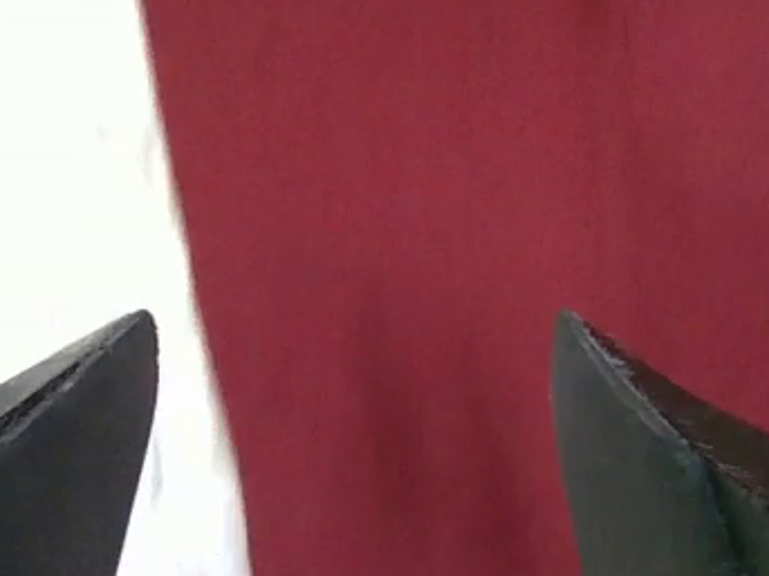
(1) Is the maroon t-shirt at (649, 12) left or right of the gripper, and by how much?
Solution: 7.6 cm right.
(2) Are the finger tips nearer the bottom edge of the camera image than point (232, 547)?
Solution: No.
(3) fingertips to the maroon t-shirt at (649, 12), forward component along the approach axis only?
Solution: 11.3 cm.
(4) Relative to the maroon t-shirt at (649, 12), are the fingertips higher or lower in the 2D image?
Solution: Lower.
